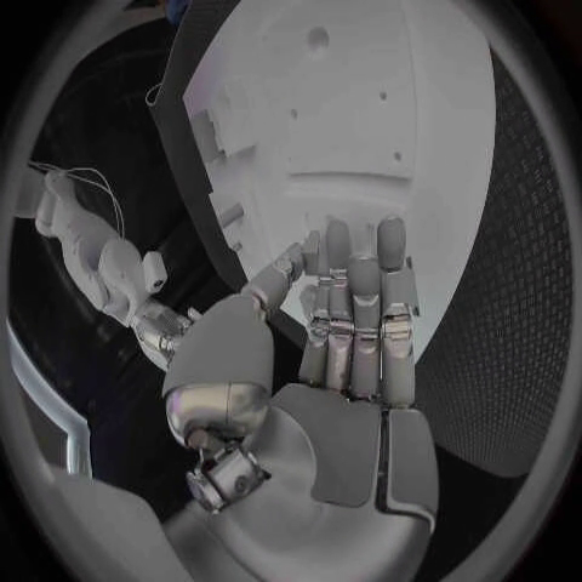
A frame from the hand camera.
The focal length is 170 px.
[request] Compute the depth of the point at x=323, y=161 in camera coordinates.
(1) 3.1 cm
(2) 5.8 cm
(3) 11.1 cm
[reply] 3
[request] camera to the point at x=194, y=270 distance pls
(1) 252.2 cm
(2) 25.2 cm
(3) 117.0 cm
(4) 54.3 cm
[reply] 3
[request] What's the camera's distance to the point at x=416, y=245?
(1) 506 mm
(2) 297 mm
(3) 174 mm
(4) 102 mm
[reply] 4
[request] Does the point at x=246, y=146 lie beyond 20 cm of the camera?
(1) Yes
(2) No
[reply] 2
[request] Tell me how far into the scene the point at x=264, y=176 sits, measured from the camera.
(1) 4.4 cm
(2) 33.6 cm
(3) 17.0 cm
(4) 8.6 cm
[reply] 3
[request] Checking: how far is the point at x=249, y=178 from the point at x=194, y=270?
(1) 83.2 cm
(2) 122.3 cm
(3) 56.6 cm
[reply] 2
